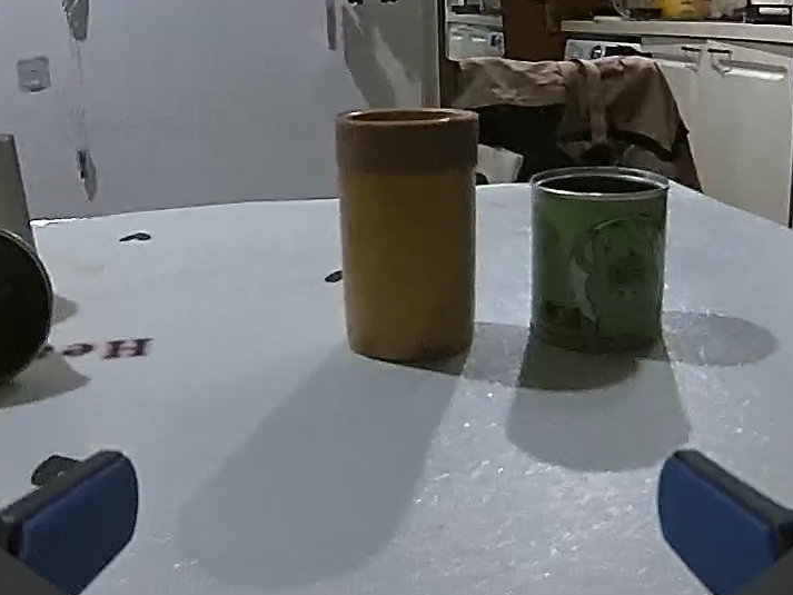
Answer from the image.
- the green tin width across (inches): 2.7
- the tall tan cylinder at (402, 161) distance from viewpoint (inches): 15.6
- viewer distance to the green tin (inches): 15.8
